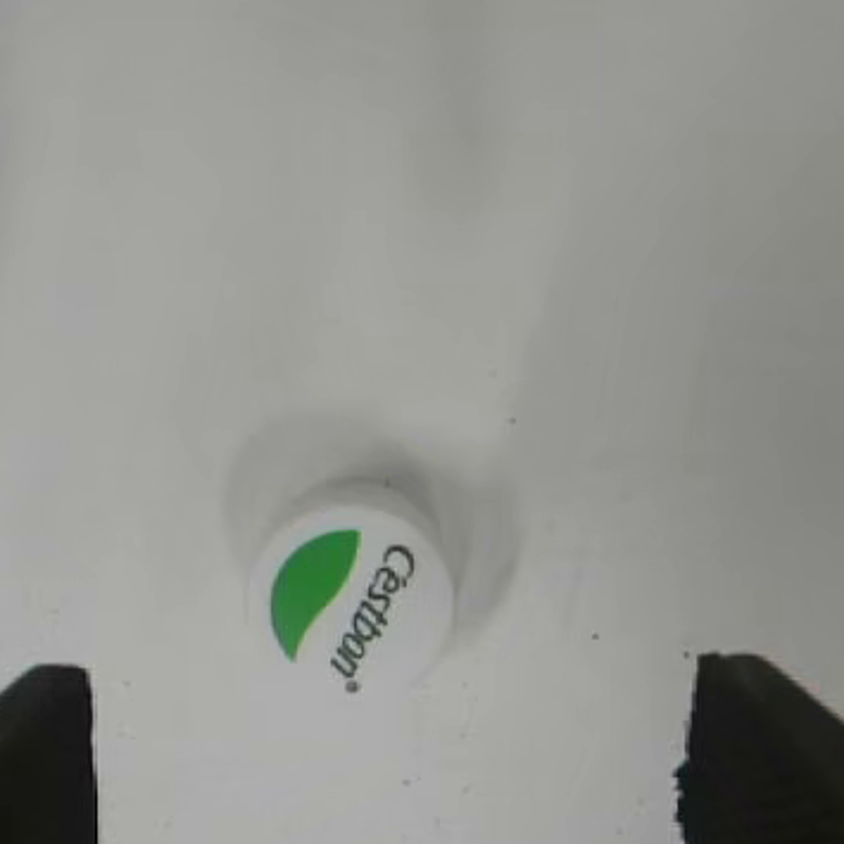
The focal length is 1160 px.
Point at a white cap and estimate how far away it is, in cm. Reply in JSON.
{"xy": [350, 590], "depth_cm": 16.0}
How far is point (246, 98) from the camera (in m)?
0.157
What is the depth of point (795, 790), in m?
0.093
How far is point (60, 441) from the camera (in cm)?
16.9
